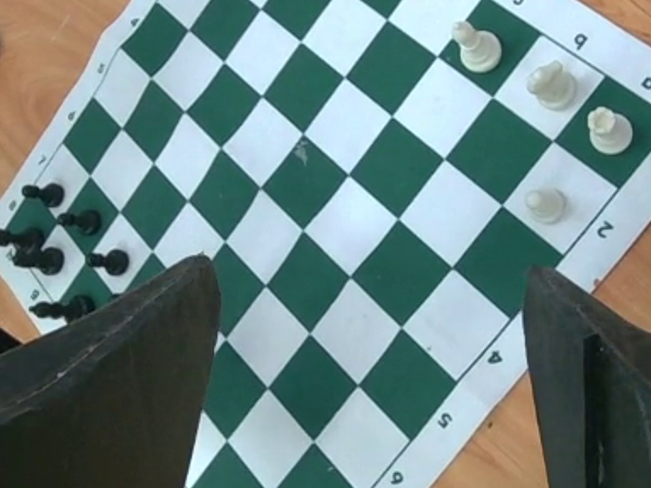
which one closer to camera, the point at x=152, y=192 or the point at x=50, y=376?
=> point at x=50, y=376
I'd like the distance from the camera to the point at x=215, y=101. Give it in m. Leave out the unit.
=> 0.421
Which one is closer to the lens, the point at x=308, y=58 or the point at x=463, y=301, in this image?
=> point at x=463, y=301
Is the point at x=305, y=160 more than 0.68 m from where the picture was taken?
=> No.
